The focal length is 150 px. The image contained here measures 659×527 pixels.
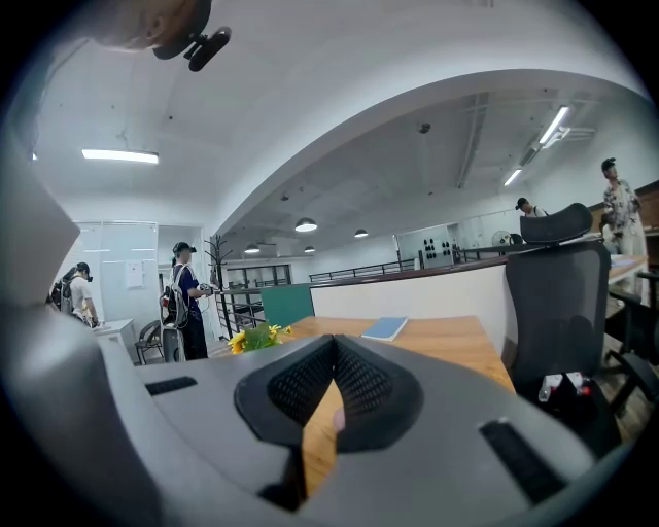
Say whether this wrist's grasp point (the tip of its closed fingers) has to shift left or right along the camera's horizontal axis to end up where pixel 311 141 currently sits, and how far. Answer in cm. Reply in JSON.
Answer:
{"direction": "left", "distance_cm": 17.6}

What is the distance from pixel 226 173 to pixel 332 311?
316.1 centimetres

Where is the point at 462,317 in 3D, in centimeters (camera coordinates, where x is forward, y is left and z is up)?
(56.0, -58.9, -26.6)

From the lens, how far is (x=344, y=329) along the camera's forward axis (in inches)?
29.21

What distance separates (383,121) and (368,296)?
1.291 metres

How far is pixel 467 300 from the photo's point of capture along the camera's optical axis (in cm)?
56.2

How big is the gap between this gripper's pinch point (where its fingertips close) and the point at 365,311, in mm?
808

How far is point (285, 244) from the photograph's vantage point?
506.7 cm

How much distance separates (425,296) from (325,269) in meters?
4.776

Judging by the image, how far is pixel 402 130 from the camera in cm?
214.5

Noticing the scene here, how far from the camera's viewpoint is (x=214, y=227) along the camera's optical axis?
2597 mm

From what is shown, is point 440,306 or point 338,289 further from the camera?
point 338,289

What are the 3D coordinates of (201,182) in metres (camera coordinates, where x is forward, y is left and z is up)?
(2.570, 2.874, 1.671)

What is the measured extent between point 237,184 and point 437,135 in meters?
3.716

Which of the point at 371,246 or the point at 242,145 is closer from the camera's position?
the point at 242,145

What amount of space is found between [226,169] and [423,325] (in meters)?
3.669

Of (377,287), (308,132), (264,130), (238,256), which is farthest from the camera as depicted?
(238,256)

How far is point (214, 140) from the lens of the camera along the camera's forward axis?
6.456 ft

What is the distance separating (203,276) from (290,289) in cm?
264.8

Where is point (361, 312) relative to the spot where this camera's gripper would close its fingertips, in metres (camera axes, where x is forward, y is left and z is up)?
(0.758, -0.173, -0.255)

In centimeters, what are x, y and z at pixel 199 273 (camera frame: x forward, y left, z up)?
(261.8, 277.1, -29.0)

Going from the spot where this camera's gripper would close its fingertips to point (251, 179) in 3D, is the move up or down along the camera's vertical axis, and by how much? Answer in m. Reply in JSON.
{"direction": "up", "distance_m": 1.063}

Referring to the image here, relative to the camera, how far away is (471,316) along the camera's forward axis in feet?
1.778

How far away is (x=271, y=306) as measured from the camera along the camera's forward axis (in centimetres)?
135.3

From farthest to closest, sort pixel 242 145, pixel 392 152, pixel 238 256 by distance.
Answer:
1. pixel 238 256
2. pixel 392 152
3. pixel 242 145

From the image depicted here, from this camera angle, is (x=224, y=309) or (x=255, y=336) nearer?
(x=255, y=336)

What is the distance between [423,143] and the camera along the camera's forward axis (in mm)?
2442
